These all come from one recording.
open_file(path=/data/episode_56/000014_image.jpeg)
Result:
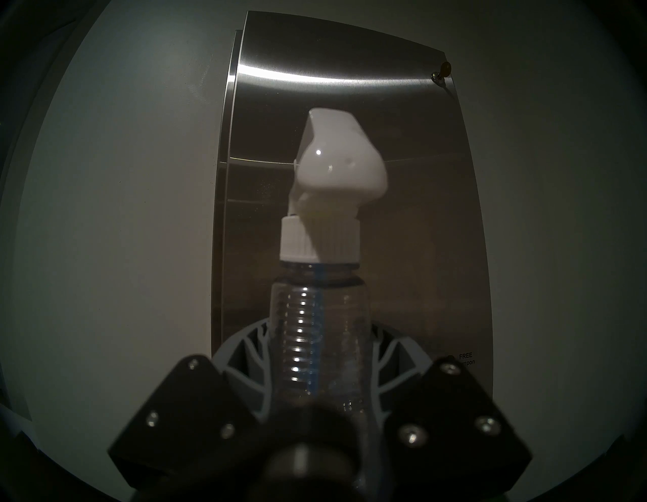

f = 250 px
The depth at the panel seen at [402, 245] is 26.3 cm.
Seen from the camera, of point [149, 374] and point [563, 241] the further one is point [563, 241].
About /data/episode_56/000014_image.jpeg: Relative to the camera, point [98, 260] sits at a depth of 21.8 cm.
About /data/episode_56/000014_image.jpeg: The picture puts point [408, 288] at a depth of 25.7 cm.
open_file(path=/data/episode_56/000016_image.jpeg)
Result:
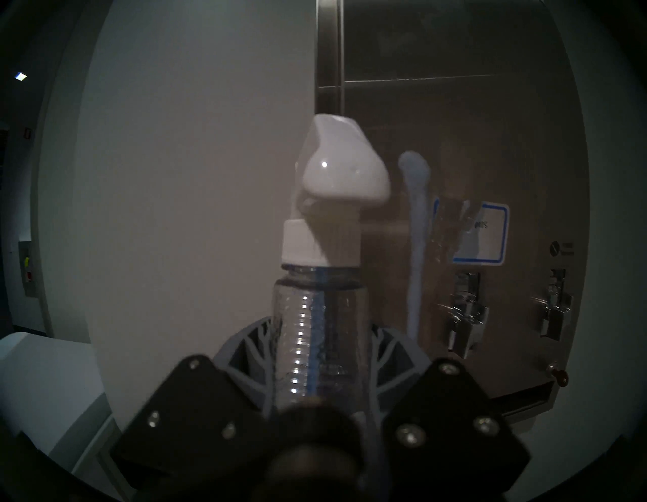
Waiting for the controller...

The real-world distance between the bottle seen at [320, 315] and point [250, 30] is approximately 30.3 cm.
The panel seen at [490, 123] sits 20.5 cm from the camera.
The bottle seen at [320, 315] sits 8.2 cm from the camera.
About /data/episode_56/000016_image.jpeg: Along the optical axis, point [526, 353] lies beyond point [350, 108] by 4.4 cm.
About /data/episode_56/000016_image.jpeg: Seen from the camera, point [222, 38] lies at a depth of 22.2 cm.
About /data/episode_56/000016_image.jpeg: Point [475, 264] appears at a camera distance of 22.0 cm.
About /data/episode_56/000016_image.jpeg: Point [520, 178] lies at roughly 21.4 cm from the camera.
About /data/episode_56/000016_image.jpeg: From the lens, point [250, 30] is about 22.3 cm away.
